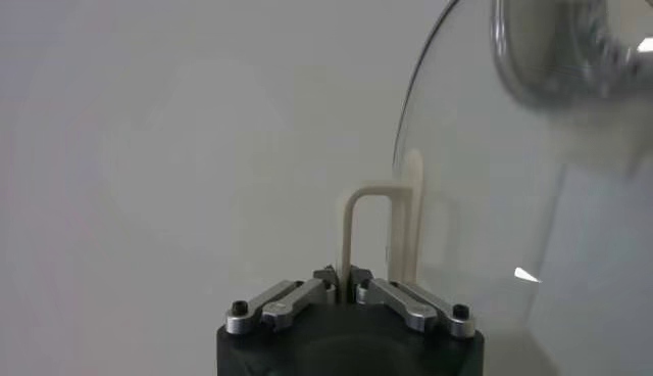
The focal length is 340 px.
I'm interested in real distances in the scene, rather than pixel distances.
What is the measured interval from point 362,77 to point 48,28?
52.2 cm

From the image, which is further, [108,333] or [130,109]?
[108,333]

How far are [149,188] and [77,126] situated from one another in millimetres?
165

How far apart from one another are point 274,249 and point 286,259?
0.027 m

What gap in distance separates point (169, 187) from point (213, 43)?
0.863ft

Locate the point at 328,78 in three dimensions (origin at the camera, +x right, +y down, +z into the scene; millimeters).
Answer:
(0, -172, 520)

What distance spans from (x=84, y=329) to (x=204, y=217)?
414 mm

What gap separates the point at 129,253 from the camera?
0.659 metres

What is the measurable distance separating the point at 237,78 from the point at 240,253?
0.314m

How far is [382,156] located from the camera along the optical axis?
1.802ft

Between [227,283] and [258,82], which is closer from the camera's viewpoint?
[258,82]

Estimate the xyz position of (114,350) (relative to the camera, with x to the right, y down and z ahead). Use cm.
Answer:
(-47.5, 35.9, 73.9)

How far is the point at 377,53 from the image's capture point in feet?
1.647

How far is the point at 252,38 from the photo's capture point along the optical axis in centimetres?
51.4

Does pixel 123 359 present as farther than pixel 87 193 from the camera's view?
Yes

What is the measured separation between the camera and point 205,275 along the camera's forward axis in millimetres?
655

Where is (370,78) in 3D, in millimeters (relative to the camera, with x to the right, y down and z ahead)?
(65, -170, 513)

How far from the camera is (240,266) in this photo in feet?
2.098

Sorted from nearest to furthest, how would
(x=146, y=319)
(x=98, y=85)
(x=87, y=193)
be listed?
(x=98, y=85) → (x=87, y=193) → (x=146, y=319)

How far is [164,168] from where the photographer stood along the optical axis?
1.955 ft

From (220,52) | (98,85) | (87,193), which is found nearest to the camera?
(220,52)

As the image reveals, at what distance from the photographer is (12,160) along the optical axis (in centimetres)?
63.0

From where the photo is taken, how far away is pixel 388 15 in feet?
1.588
